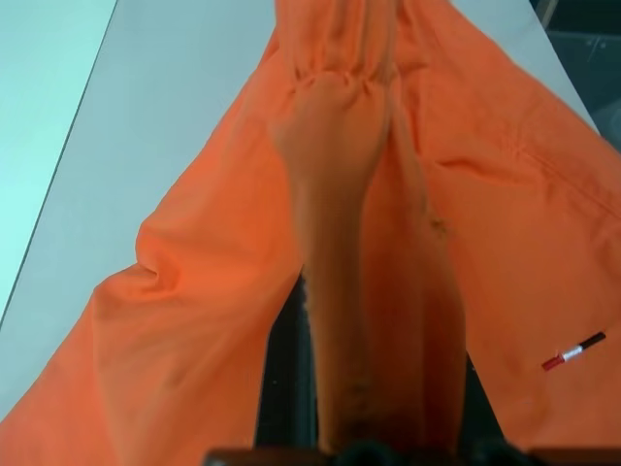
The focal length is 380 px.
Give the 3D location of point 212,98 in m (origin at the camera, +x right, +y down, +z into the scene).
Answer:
(-0.077, -0.107, 0.302)

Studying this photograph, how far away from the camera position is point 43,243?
25.6 centimetres

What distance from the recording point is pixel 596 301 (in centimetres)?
14.6

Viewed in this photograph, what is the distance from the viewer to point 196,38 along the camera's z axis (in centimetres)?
34.4

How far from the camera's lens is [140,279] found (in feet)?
0.50

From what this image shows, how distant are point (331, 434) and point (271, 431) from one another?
0.51 inches

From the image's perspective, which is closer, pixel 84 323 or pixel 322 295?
pixel 322 295

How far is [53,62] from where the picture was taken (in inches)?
14.03

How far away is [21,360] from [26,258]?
70 mm

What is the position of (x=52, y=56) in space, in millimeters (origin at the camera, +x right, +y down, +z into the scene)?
(-244, -168, 361)

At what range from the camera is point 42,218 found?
0.876ft

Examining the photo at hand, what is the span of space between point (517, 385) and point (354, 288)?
3.86 inches

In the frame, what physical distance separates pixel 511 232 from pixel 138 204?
22.7cm

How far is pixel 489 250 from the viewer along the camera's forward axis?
16.2 centimetres

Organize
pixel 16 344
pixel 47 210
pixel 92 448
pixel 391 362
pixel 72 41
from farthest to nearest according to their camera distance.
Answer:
pixel 72 41, pixel 47 210, pixel 16 344, pixel 92 448, pixel 391 362

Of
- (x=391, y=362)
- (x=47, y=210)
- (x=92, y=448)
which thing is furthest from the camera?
(x=47, y=210)

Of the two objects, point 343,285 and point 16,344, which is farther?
point 16,344

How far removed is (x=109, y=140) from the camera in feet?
0.97

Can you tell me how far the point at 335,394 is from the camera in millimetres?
73

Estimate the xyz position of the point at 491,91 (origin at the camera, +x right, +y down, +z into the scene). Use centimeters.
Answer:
(8.9, -6.8, 18.3)

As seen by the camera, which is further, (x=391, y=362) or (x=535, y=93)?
(x=535, y=93)

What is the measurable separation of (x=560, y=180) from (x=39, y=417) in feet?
0.83

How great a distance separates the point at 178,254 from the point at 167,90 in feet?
0.73
